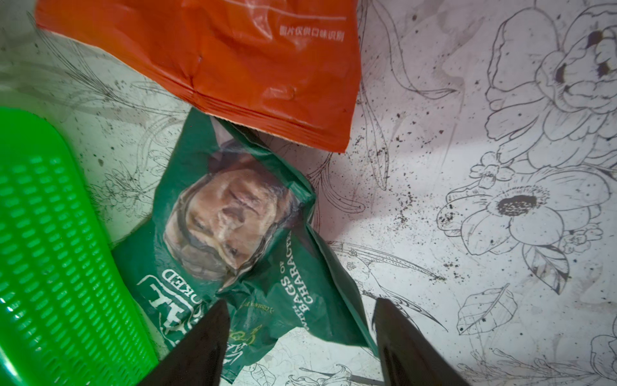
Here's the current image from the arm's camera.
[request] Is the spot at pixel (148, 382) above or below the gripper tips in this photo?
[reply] below
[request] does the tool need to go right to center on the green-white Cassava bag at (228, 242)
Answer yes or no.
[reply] no
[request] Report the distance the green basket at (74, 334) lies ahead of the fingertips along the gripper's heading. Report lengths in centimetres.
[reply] roughly 4.5 centimetres
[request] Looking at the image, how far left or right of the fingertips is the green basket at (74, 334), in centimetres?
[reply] 18.9 centimetres left
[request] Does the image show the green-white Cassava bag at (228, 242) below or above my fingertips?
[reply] above
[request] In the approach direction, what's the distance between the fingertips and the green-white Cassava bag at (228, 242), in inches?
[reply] roughly 2.1 inches
